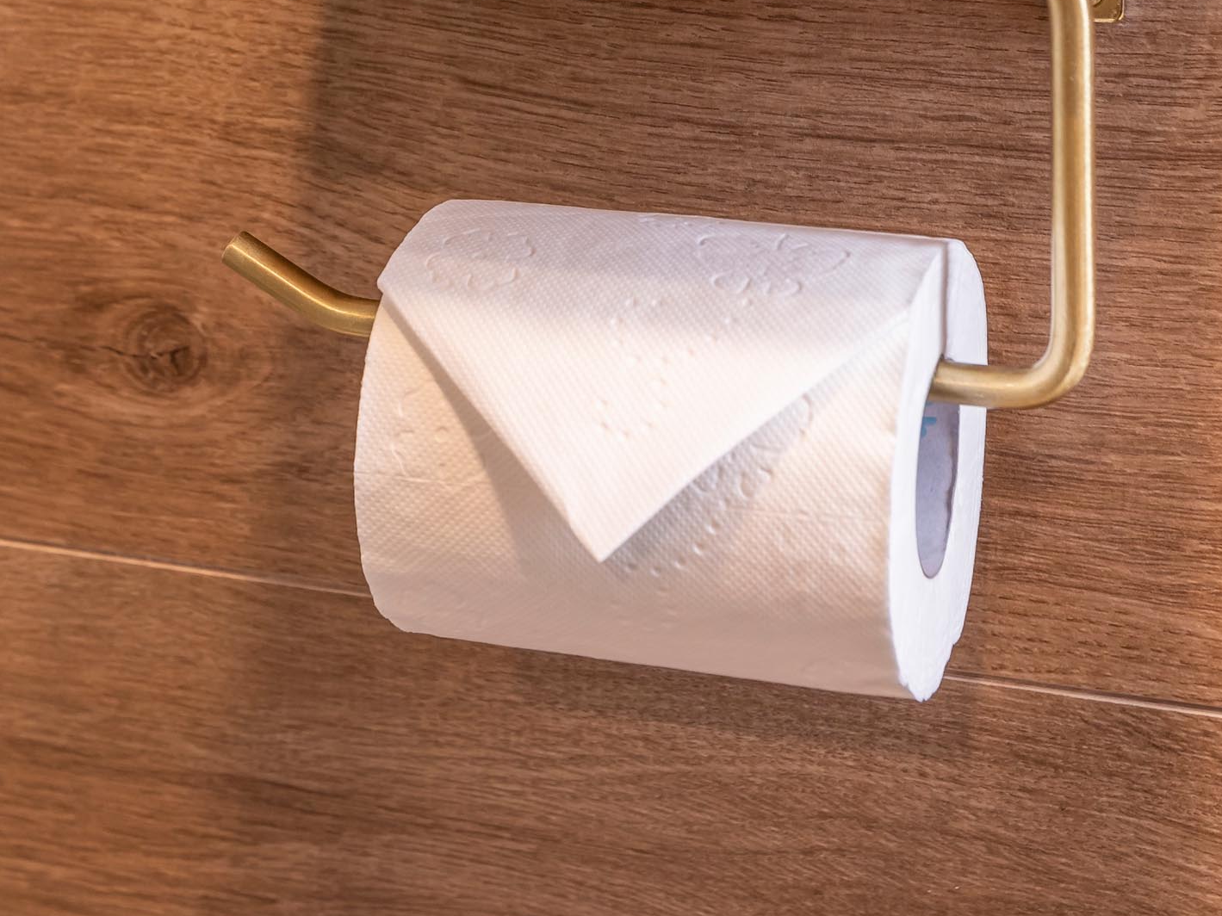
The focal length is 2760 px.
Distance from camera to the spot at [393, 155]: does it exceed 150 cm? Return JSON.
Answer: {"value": false}
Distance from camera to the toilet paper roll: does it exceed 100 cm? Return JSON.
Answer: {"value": false}
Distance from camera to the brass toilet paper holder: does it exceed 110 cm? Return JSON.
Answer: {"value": false}
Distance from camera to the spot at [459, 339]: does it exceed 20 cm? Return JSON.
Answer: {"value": true}
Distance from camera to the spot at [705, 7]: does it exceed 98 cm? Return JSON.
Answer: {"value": false}
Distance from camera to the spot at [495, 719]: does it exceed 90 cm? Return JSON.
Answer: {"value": false}
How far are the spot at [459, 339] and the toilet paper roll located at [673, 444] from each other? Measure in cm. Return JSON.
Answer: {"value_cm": 4.9}
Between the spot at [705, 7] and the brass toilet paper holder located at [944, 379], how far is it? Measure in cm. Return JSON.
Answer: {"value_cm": 10.9}
